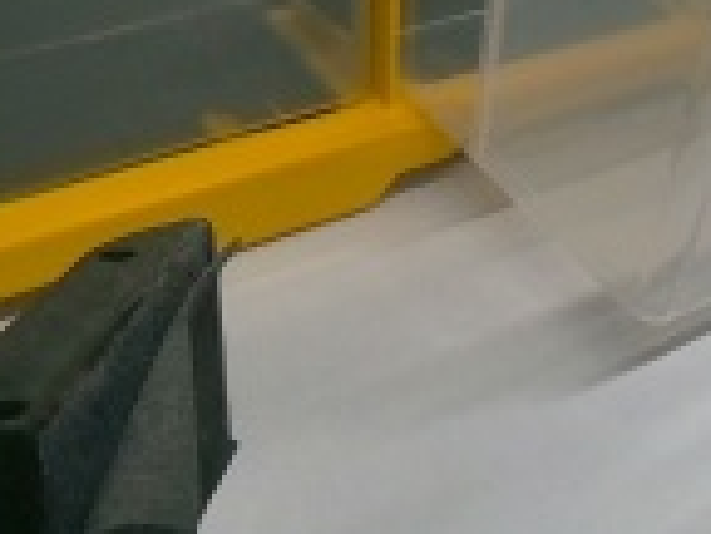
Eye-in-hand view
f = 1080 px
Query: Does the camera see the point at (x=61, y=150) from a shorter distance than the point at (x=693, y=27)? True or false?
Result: false
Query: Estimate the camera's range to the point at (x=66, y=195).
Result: 26.1 cm
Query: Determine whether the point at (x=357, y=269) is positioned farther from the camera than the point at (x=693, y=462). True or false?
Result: true
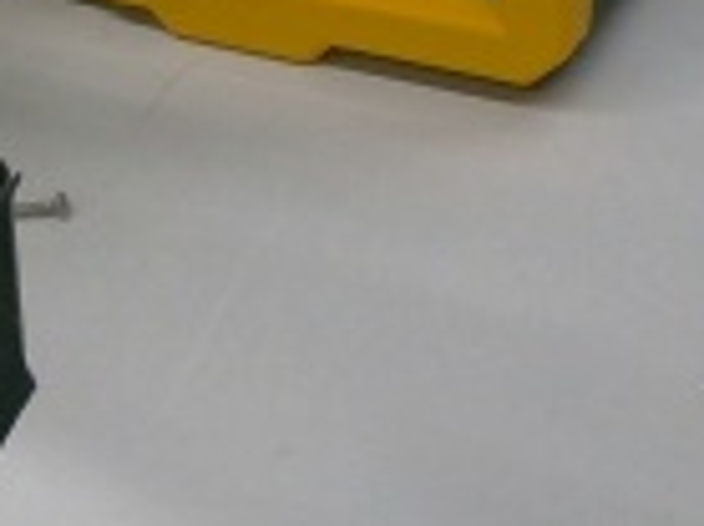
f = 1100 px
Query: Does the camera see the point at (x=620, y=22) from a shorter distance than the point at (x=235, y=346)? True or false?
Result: false
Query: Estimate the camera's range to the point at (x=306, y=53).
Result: 31.4 cm
